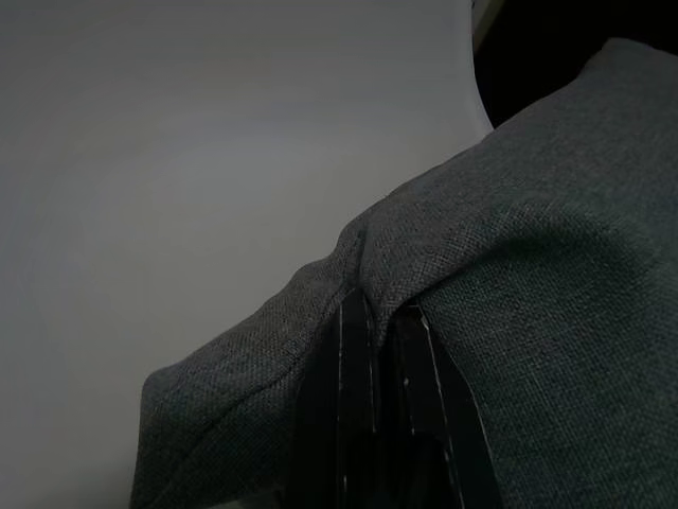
does the camera sit more than 21 centimetres from the point at column 257, row 70
(yes/no)

Yes

Between the point at column 653, row 300 and the point at column 404, row 95, how far is it? Round it. Say it as you would aloud.

Twenty-nine centimetres

Which is at a greater distance from the camera, the point at column 404, row 95 or the point at column 481, row 330?

The point at column 404, row 95

Work out which of the point at column 463, row 115 and the point at column 362, row 397 is closer to the camera.

The point at column 362, row 397

Range to the point at column 602, row 477? Round it. Say it as you would aloud.

Eight centimetres

the depth at the point at column 653, row 300? Round it. Say it as you would aloud.

Nine centimetres

Between the point at column 463, row 115 and the point at column 481, row 330, how far is it? Round it. Say it as you would aloud.

Thirty centimetres

